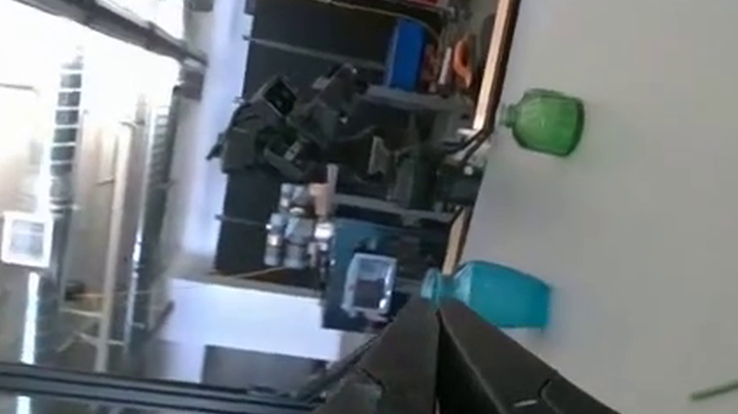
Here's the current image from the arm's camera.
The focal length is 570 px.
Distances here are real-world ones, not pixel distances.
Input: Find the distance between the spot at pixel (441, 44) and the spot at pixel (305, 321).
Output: ~250 cm
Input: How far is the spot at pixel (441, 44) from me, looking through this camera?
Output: ~437 cm
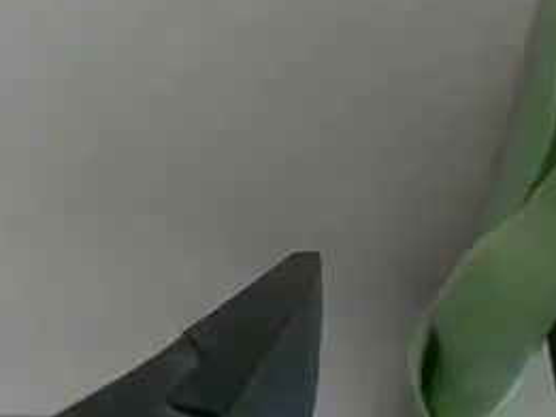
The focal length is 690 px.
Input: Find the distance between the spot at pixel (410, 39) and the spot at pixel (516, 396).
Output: ~7 cm
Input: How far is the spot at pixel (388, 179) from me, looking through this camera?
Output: ~11 cm
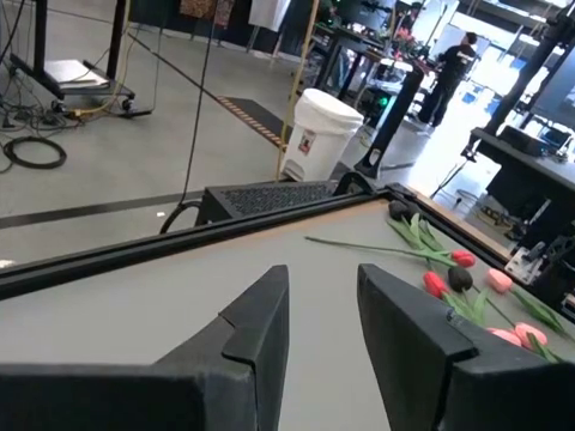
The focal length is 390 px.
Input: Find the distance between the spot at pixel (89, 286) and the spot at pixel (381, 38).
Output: ~457 cm
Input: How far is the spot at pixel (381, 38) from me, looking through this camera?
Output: ~429 cm
